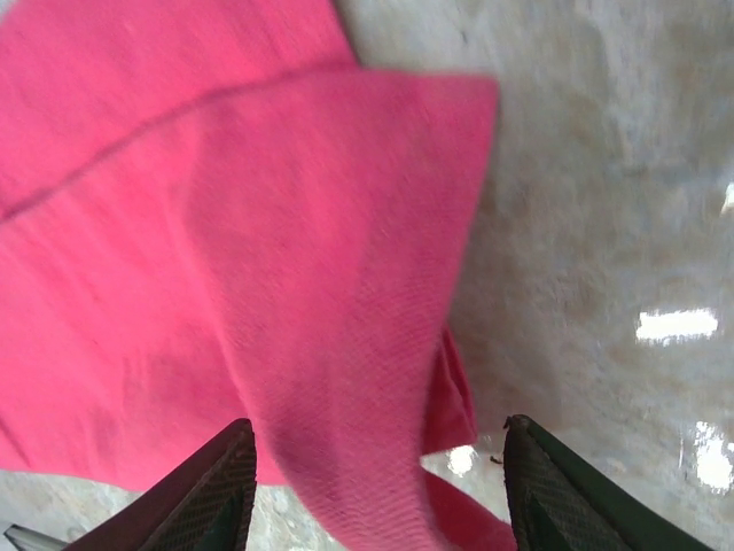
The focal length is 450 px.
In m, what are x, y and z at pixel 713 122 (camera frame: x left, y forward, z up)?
(-0.074, 0.096, 0.033)

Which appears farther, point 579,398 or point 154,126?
point 154,126

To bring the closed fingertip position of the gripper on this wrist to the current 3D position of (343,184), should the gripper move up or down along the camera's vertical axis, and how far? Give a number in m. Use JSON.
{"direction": "up", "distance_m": 0.061}

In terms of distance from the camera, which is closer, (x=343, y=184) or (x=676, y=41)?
(x=676, y=41)

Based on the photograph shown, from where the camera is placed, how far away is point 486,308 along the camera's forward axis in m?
0.143

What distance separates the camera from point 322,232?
5.11 inches

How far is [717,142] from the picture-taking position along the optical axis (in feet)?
0.320

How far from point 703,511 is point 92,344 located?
304 mm

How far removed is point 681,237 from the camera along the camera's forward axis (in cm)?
10.9

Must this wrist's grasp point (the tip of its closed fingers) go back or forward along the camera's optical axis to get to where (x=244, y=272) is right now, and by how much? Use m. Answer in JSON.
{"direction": "forward", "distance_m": 0.044}

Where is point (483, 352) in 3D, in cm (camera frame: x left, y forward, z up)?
(-3.8, 15.2, -2.6)

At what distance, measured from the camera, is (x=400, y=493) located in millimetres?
108

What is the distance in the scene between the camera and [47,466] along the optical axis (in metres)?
0.358

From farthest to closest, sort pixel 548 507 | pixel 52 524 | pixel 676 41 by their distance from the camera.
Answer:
pixel 52 524
pixel 676 41
pixel 548 507

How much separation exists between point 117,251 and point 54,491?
463mm

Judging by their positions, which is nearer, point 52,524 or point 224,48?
point 224,48

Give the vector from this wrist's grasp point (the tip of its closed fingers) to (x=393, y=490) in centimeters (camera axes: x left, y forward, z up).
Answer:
(-0.3, 1.4, -1.7)

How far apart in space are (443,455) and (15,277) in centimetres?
26.7

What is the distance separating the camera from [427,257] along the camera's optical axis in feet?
0.395

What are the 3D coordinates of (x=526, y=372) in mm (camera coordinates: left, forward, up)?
(-51, 148, -31)

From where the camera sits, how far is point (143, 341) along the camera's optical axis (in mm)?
244

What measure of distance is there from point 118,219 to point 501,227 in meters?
0.174

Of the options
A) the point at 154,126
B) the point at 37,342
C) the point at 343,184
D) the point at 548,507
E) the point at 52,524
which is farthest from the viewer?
the point at 52,524

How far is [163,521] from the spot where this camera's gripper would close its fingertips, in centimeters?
4.8

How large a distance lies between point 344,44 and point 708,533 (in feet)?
0.622

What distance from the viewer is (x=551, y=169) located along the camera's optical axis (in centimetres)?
11.5

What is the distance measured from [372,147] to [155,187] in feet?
0.355
